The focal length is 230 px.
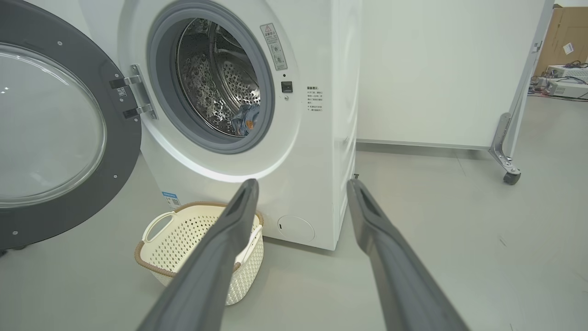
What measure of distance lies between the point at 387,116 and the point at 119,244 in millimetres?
1175

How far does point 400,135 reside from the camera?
3.397 feet

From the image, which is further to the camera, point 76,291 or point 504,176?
point 504,176

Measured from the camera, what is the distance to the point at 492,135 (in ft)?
3.03

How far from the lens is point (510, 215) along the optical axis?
0.71m

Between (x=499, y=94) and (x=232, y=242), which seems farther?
(x=499, y=94)

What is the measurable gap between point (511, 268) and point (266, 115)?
2.415 feet

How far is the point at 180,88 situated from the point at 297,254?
0.56 meters

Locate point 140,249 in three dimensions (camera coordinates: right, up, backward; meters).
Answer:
(-0.375, -0.163, -0.543)

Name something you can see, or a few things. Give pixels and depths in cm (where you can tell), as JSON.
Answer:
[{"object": "washing machine", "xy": [312, 151], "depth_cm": 48.4}, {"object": "castor leg", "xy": [505, 161], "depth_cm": 88.7}, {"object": "cream basket", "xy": [193, 239]}]

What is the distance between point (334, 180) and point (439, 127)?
2.444ft

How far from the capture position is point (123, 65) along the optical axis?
51.0cm

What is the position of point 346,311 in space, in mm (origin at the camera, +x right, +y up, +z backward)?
(124, -300, -520)

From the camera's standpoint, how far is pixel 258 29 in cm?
40.3

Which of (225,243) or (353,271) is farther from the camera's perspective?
(353,271)

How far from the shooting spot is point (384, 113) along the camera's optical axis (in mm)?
1005

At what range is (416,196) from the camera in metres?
0.84

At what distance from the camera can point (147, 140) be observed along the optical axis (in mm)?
641
